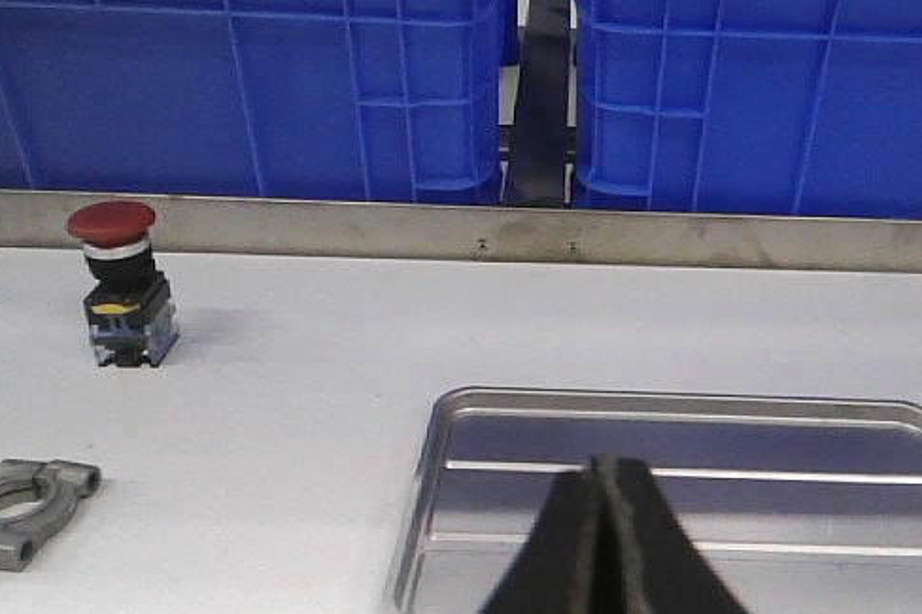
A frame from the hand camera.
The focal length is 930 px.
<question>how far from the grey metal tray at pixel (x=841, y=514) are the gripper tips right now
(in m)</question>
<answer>~0.298 meters.</answer>
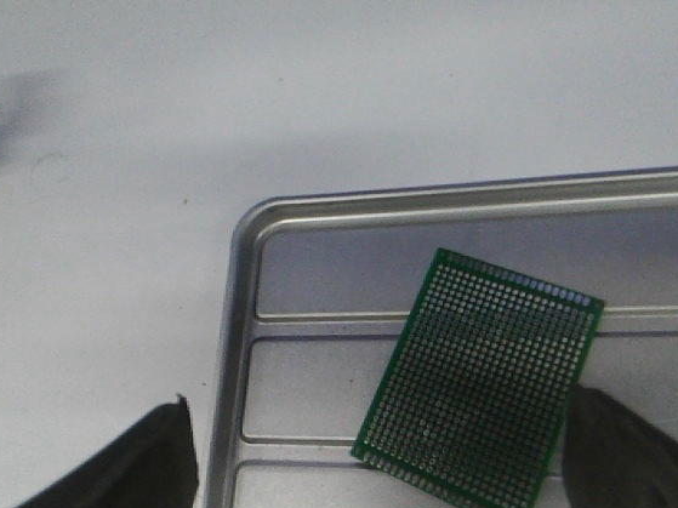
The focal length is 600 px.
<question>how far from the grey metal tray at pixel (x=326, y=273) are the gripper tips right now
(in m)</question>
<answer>~0.122 meters.</answer>
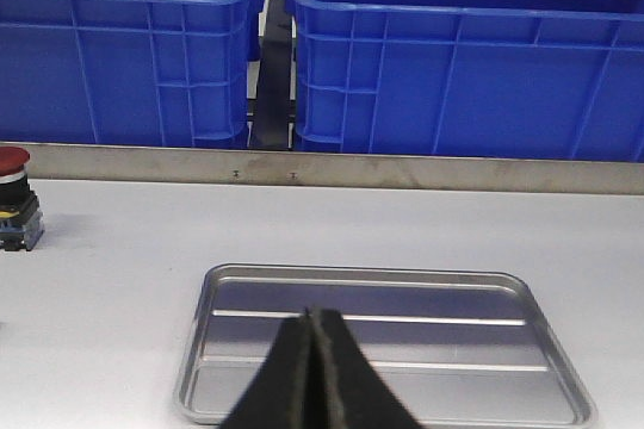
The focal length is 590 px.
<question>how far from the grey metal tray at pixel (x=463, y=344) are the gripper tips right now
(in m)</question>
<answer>~0.297 meters.</answer>
